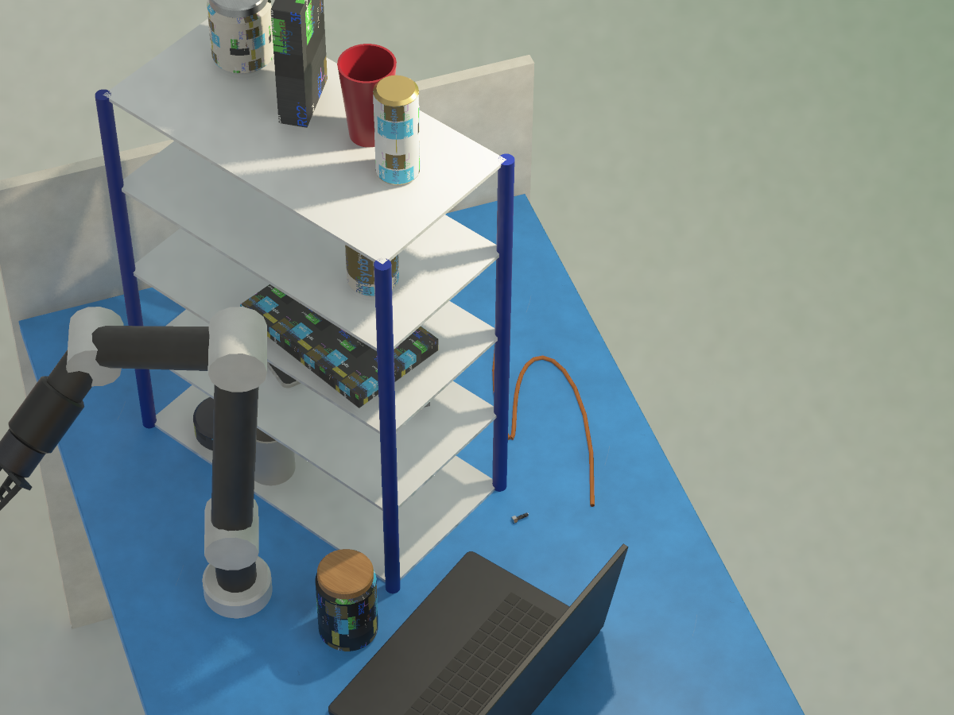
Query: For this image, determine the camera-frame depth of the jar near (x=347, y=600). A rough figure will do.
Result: 317 cm
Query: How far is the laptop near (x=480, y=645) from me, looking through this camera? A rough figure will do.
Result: 325 cm
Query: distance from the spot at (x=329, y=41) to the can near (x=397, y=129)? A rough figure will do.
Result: 242 cm
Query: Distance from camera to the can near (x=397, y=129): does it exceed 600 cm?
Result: nope
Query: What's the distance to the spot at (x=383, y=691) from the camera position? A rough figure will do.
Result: 320 cm
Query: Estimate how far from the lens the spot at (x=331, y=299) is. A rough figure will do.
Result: 303 cm
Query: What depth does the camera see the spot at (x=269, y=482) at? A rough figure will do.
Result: 343 cm
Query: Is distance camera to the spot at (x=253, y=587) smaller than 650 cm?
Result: yep
